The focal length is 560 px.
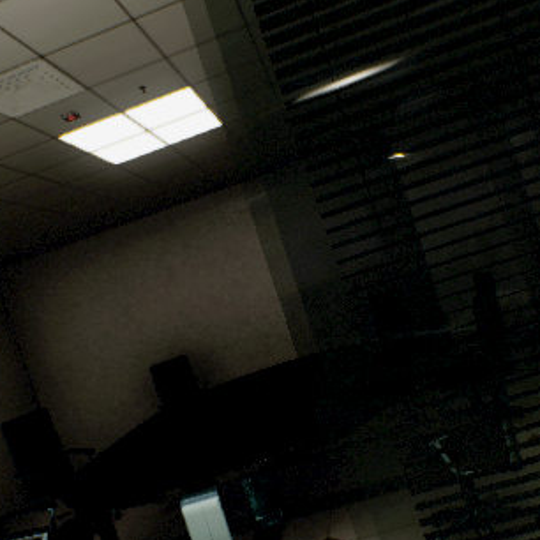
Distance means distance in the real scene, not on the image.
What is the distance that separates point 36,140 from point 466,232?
4.65 metres

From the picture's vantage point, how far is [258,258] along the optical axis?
7.24m

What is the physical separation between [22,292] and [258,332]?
3.26m

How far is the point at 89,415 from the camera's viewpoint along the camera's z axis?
7.55 metres

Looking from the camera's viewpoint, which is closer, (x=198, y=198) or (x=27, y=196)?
(x=27, y=196)

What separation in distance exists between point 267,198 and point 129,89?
3.72m

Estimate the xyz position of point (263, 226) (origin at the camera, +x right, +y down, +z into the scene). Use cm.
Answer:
(-7, -52, 723)

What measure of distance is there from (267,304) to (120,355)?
2086mm

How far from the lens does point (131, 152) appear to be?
4.80 m

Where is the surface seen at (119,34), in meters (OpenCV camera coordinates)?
(-0.76, -1.17, 2.96)

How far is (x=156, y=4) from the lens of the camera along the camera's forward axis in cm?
281

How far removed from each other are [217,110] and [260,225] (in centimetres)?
286

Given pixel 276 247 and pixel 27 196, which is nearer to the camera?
pixel 27 196

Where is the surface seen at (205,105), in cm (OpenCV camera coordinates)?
(-47, -120, 428)

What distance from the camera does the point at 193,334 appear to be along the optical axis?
7355 mm

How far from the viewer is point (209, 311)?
289 inches

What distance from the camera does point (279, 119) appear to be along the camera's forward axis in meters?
5.19

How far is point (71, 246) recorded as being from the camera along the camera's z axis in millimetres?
7593

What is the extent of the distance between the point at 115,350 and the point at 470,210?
480cm

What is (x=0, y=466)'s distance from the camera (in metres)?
6.51
